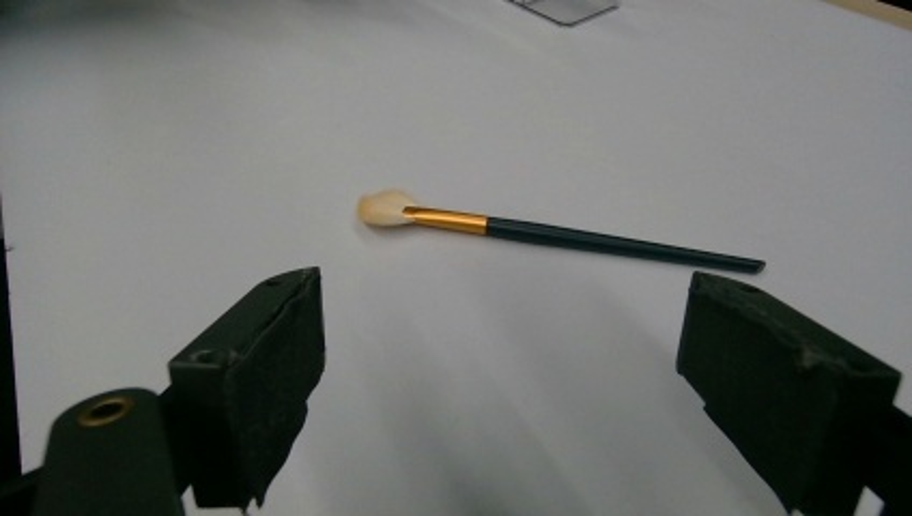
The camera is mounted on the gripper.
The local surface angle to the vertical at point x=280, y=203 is 90 deg.
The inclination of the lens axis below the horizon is 50 deg.
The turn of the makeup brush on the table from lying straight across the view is 10 deg.
